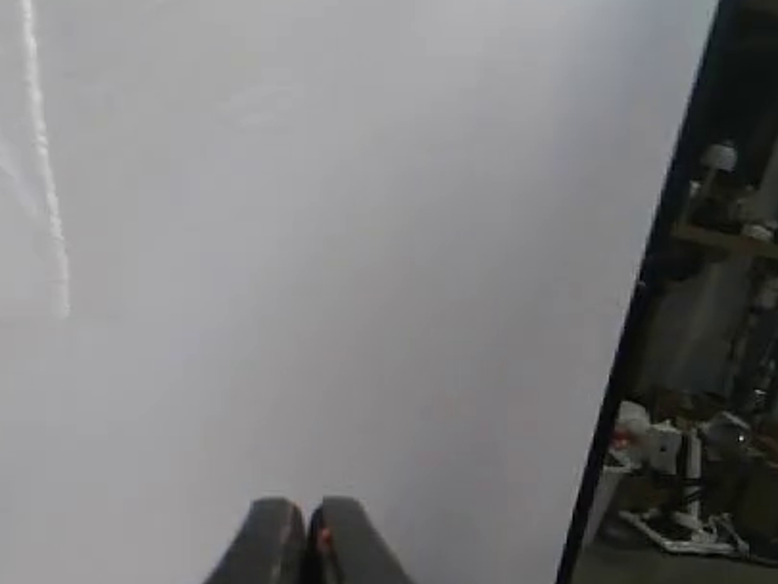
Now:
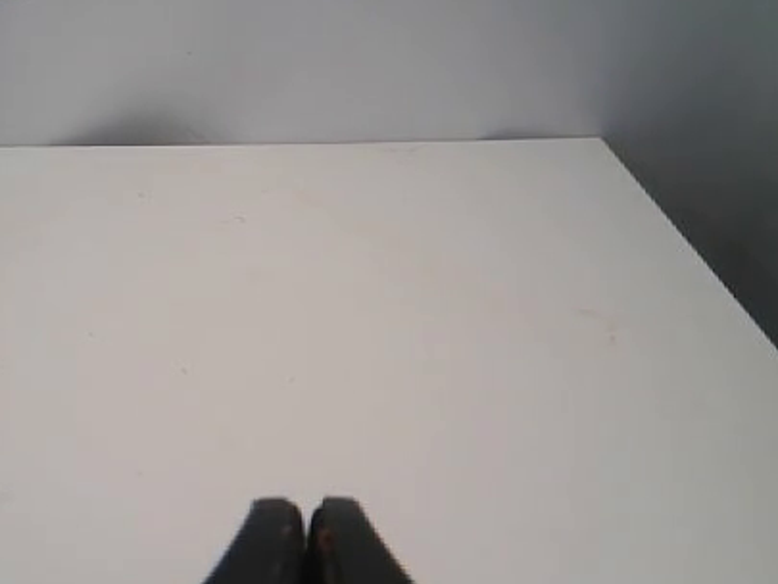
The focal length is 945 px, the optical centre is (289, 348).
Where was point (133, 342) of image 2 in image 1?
out of view
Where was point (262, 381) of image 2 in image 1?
out of view
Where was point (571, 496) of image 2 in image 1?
out of view
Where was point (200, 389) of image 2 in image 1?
out of view
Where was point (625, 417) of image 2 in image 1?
out of view
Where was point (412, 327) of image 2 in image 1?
out of view
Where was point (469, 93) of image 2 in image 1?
out of view
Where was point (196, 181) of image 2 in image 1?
out of view
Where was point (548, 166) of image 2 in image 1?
out of view
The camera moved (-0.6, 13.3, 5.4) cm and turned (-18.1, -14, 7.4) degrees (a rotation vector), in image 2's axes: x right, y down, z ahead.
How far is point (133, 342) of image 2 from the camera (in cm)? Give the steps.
Same point in image 1: out of view, so can't triangulate
Depth by eye ≈ 49.2 cm
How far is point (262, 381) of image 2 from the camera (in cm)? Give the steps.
Same point in image 1: out of view, so can't triangulate
Depth by eye ≈ 46.5 cm
